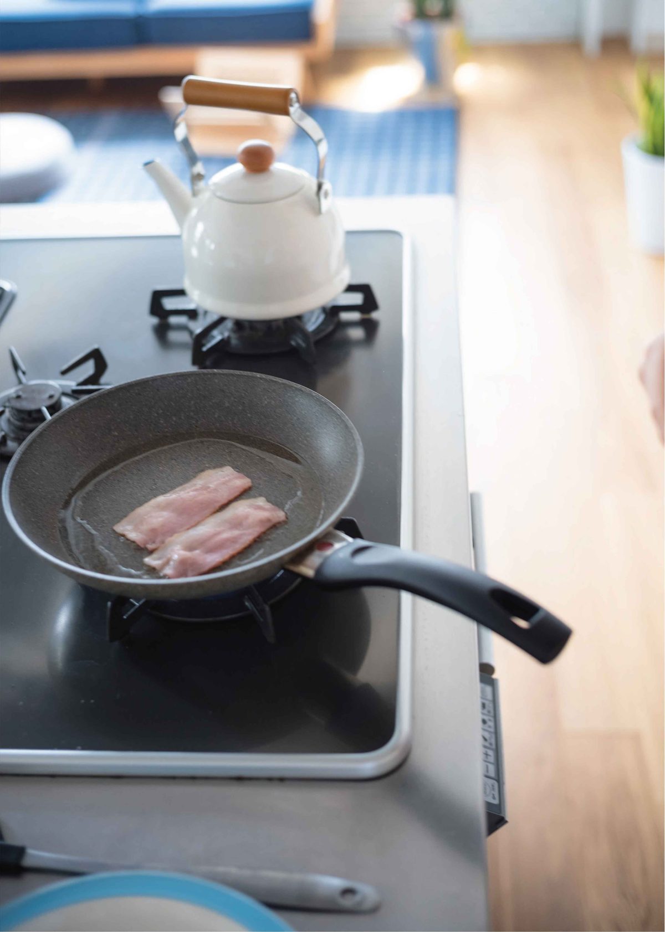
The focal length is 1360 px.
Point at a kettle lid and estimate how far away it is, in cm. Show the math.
Position in the image: (256, 176)
Edges: (210, 180), (307, 173)
Apparent size = √((307 - 210)² + (180 - 173)²) = 97 px
True size ≈ 8.8 cm
Distance from the camera = focal length × true size / apparent size = 1360 × 8.8 / 97 = 123.4 cm
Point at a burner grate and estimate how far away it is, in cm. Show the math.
Position in the image: (214, 604)
Edges: (106, 630), (362, 535)
Apparent size = √((362 - 106)² + (630 - 535)²) = 273 px
True size ≈ 20.1 cm
Distance from the camera = focal length × true size / apparent size = 1360 × 20.1 / 273 = 100.1 cm
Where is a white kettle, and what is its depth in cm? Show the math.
Position in the image: (255, 217)
Edges: (219, 81), (282, 316)
Apparent size = √((282 - 219)² + (316 - 81)²) = 243 px
True size ≈ 22.1 cm
Distance from the camera = focal length × true size / apparent size = 1360 × 22.1 / 243 = 123.7 cm
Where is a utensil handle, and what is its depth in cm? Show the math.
Position in the image: (235, 878)
Edges: (0, 855), (378, 897)
Apparent size = √((378 - 0)² + (897 - 855)²) = 380 px
True size ≈ 23.8 cm
Distance from the camera = focal length × true size / apparent size = 1360 × 23.8 / 380 = 85.2 cm
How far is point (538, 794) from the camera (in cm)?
164.8
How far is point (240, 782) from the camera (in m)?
0.91
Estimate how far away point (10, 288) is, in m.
1.40
